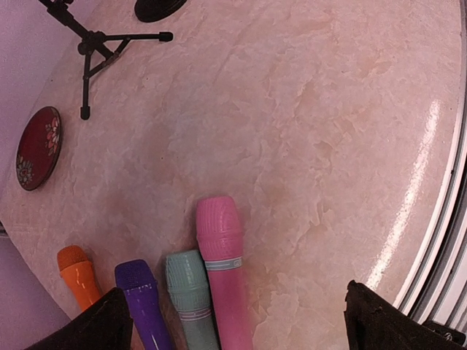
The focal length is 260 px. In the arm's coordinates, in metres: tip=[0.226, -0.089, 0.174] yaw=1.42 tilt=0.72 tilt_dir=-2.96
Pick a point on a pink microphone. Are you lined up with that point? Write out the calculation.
Pink microphone: pixel (217, 222)
Where the gripper would land if lowered straight down: (282, 258)
Gap right in the image ≈ -0.053 m
Gap up in the image ≈ 0.038 m
Image right, in the arm's axes = (cos(yaw), sin(yaw)) = (cos(1.42), sin(1.42)) = (0.150, 0.989)
Image up, in the arm's axes = (-sin(yaw), cos(yaw)) = (-0.989, 0.150)
Move = gap right · image right + gap up · image up = -0.053 · (0.150, 0.989) + 0.038 · (-0.989, 0.150) = (-0.046, -0.047) m
Target = tip + move = (0.226, -0.089) + (-0.046, -0.047) = (0.180, -0.136) m
Distance to move = √((-0.046)² + (-0.047)²) = 0.066 m
Lined up (within 0.02 m)? 0.066 ≥ 0.02, so no
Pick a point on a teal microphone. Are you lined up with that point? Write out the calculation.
Teal microphone: pixel (185, 273)
Where the gripper would land if lowered straight down: (282, 258)
Gap right in the image ≈ -0.086 m
Gap up in the image ≈ -0.010 m
Image right, in the arm's axes = (cos(yaw), sin(yaw)) = (cos(1.42), sin(1.42)) = (0.150, 0.989)
Image up, in the arm's axes = (-sin(yaw), cos(yaw)) = (-0.989, 0.150)
Move = gap right · image right + gap up · image up = -0.086 · (0.150, 0.989) + (-0.010) · (-0.989, 0.150) = (-0.003, -0.087) m
Target = tip + move = (0.226, -0.089) + (-0.003, -0.087) = (0.223, -0.176) m
Distance to move = √((-0.003)² + (-0.087)²) = 0.087 m
Lined up (within 0.02 m)? 0.087 ≥ 0.02, so no
